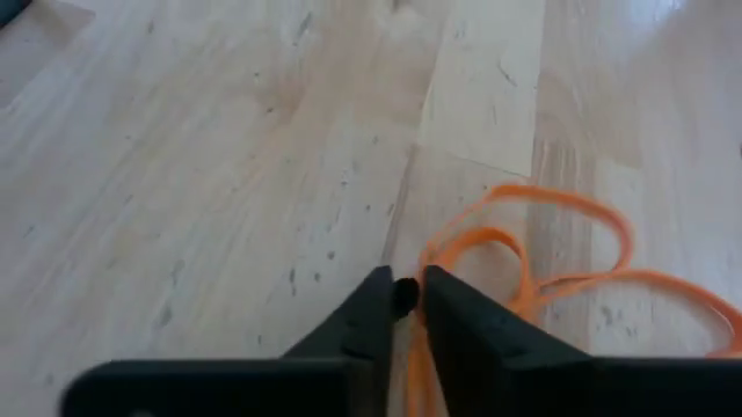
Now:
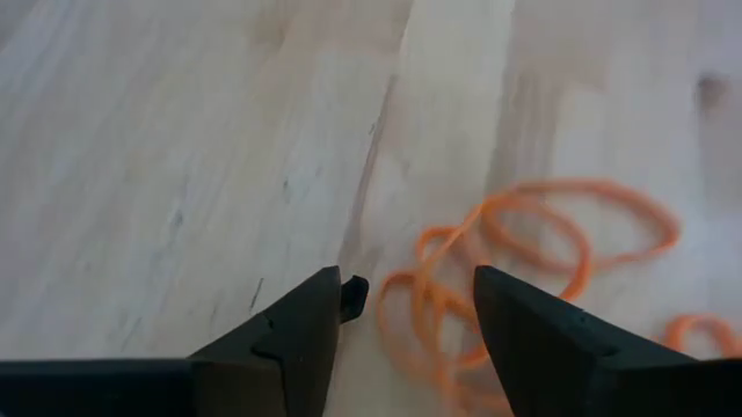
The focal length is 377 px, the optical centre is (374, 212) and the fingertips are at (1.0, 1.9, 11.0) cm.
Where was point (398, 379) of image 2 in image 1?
out of view
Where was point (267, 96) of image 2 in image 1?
[277, 167]
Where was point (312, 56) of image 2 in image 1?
[327, 124]
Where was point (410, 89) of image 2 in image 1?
[433, 160]
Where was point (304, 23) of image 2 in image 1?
[319, 91]
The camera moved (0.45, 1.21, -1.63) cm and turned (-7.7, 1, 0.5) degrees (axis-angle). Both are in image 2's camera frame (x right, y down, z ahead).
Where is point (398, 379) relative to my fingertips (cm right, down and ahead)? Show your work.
Match in image 1: out of view, so can't triangulate
Estimated depth: about 11.8 cm
Right of the camera = (x - centre x) * depth / focal length = (398 - 374) * 11.8 / 377 = 0.8 cm
Down from the camera = (y - centre y) * depth / focal length = (379 - 212) * 11.8 / 377 = 5.2 cm
From the fingertips = (right, down, depth) - fingertips = (0.8, 5.2, 11.8) - (1.0, 1.9, 11.0) = (-0.2, 3.3, 0.8) cm
Between the fingers? no
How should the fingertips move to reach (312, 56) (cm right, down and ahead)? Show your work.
Match in image 1: (327, 124)
Lens distortion: small, but there's too little parallax to triangulate reliably
Estimated depth: about 15.2 cm
Right of the camera = (x - centre x) * depth / focal length = (312 - 374) * 15.2 / 377 = -2.5 cm
Down from the camera = (y - centre y) * depth / focal length = (56 - 212) * 15.2 / 377 = -6.3 cm
From the fingertips = (right, down, depth) - fingertips = (-2.5, -6.3, 15.2) - (1.0, 1.9, 11.0) = (-3.5, -8.2, 4.2) cm
Between the fingers? no
